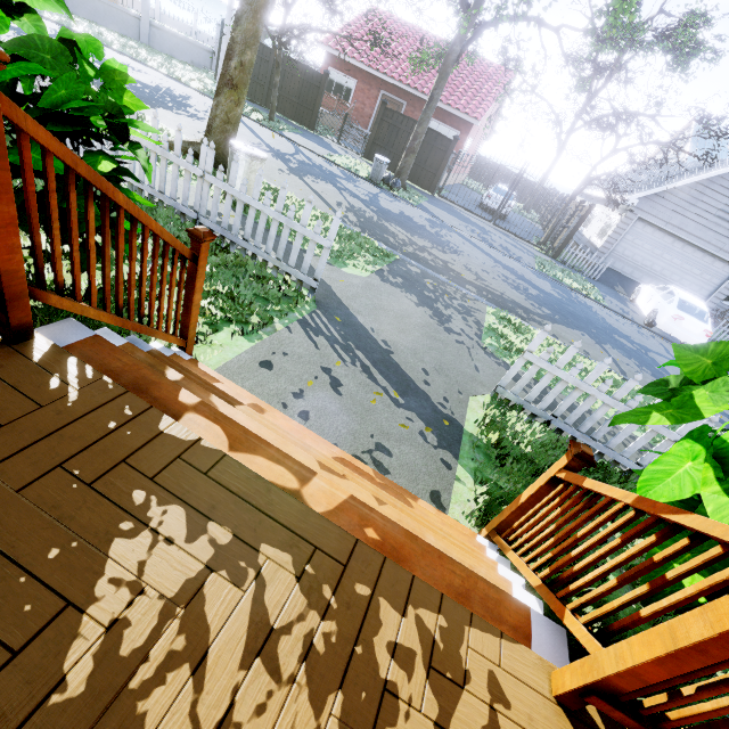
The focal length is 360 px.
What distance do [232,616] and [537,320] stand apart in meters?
9.24

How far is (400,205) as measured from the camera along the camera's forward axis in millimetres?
13531

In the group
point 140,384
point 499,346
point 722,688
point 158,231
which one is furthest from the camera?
point 499,346

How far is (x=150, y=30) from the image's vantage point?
20047 mm

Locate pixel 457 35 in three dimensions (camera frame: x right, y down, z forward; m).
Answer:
(3.40, -12.02, 13.34)

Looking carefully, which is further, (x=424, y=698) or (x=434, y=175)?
(x=434, y=175)

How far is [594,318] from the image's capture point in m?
11.5

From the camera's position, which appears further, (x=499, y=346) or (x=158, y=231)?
(x=499, y=346)

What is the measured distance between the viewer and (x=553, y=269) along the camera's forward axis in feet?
48.8

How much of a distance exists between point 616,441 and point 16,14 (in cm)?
716

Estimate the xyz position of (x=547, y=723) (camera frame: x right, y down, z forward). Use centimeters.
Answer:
(68, 133, 135)

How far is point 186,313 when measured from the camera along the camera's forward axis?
2.83 m

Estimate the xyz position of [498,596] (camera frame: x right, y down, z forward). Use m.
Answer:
(0.63, 1.09, 1.72)

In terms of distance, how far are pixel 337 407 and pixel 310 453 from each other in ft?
3.66

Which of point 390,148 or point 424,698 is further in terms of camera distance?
point 390,148

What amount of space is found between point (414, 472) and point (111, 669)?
2415 millimetres

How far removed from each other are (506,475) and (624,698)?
241 cm

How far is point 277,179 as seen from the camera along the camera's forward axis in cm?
971

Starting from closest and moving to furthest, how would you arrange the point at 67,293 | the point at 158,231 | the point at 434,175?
the point at 158,231, the point at 67,293, the point at 434,175

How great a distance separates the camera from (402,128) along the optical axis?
56.6ft

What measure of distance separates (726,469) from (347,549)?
1.60 meters

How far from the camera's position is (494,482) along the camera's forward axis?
11.5 ft

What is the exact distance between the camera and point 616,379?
25.0 feet
